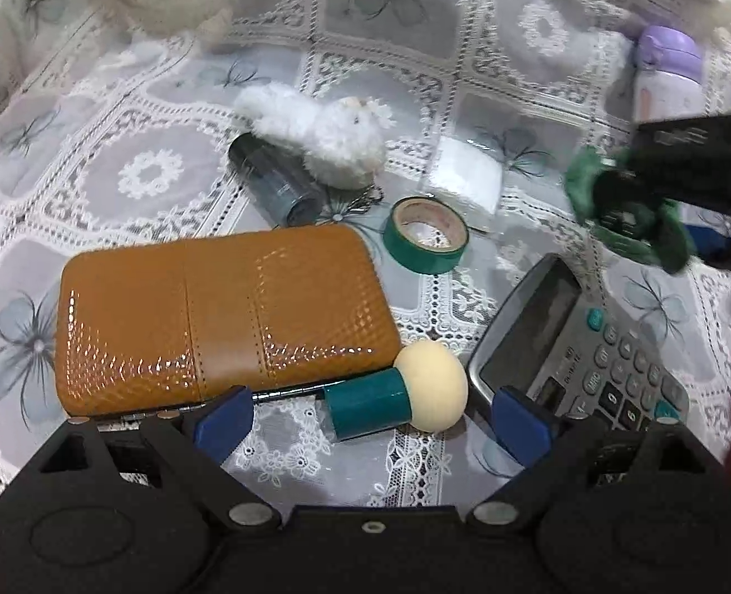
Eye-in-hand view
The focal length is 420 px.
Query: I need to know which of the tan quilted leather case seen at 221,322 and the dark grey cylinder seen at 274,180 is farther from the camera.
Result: the dark grey cylinder
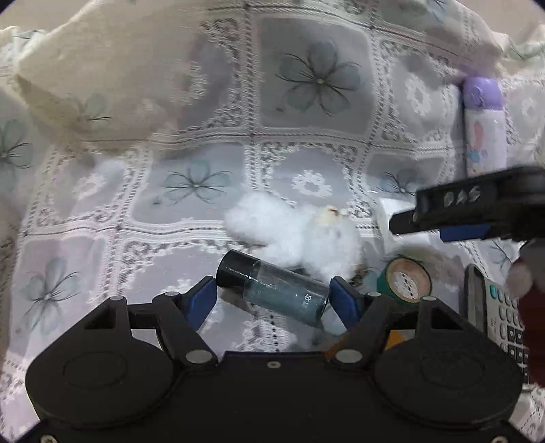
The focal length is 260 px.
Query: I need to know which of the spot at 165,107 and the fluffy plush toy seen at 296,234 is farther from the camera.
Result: the spot at 165,107
